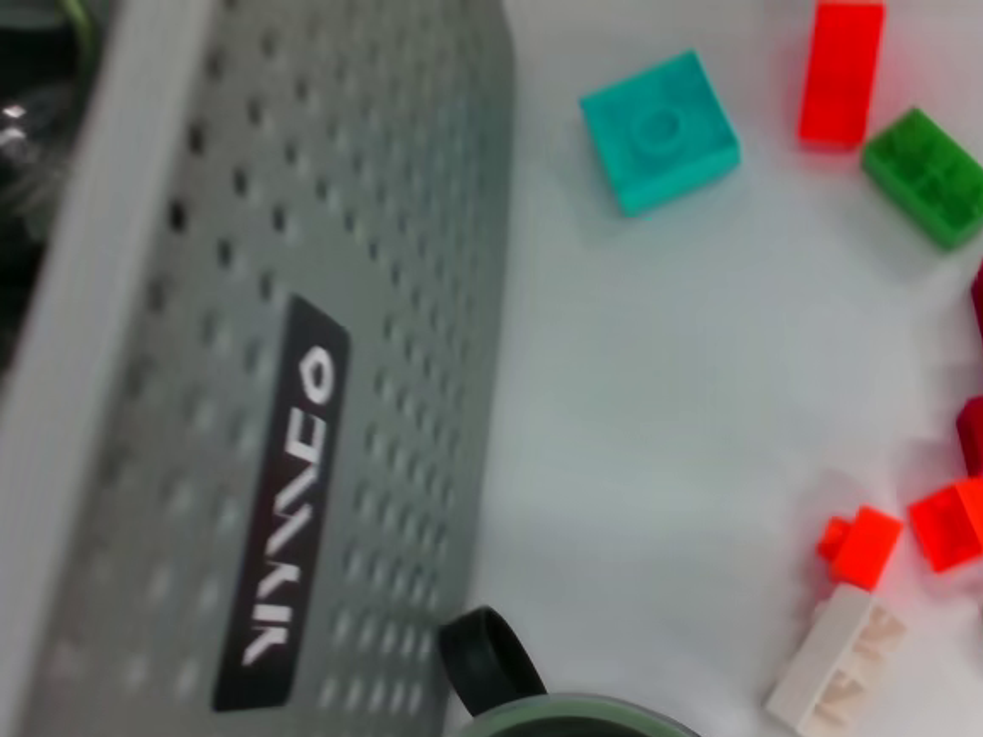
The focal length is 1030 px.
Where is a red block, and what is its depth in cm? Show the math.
Position in the image: (842, 73)
Opposite edges: (807, 68), (875, 79)
Size in the image = sqrt((875 - 807)**2 + (79 - 68)**2) = 69 px
True size ~ 1.6 cm
Distance = focal length * true size / size in the image = 1030 * 1.6 / 69 = 23.9 cm
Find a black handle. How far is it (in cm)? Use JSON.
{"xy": [481, 661], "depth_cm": 20.1}
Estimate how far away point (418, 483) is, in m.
0.197
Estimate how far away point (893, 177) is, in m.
0.242
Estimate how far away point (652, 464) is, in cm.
24.4
